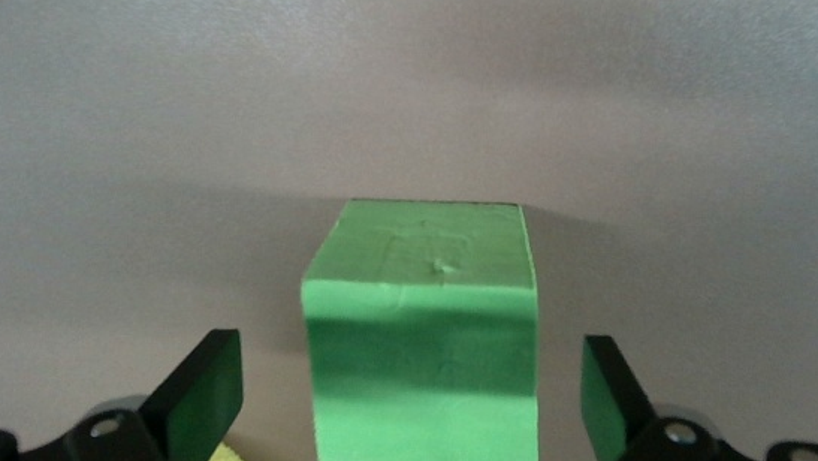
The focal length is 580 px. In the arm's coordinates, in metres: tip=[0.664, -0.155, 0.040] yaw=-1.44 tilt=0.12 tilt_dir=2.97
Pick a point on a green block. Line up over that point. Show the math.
Green block: pixel (420, 379)
Where the gripper would land: (412, 364)
Error right in the picture ≈ 0.004 m
Error up in the picture ≈ 0.005 m (measured parallel to the ground, though from here the point appears below the landing spot)
Picture right, in the arm's axes = (cos(yaw), sin(yaw)) = (cos(-1.44), sin(-1.44)) = (0.130, -0.991)
Picture up, in the arm's axes = (-sin(yaw), cos(yaw)) = (0.991, 0.130)
Move = error right * picture right + error up * picture up = 0.004 * (0.130, -0.991) + 0.005 * (0.991, 0.130) = (0.005, -0.003) m
Goal = tip + move = (0.664, -0.155) + (0.005, -0.003) = (0.669, -0.158) m
Length of the move = sqrt(0.005^2 + (-0.003)^2) = 0.006 m
Already lined up (within 0.02 m)? 0.006 < 0.02, so yes
